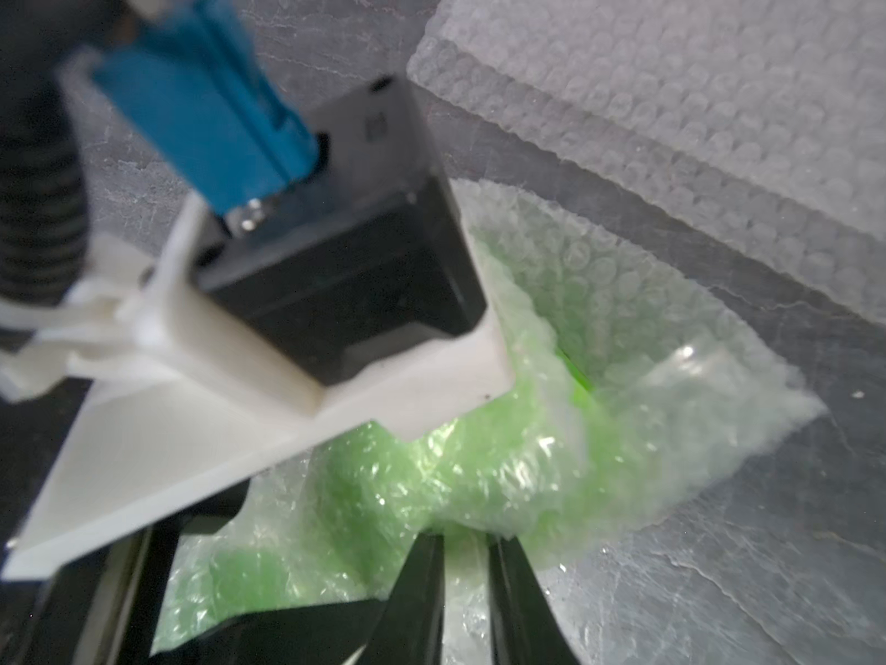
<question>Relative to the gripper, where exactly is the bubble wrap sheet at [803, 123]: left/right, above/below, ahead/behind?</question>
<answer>right by 122 mm, up by 91 mm, forward by 91 mm</answer>
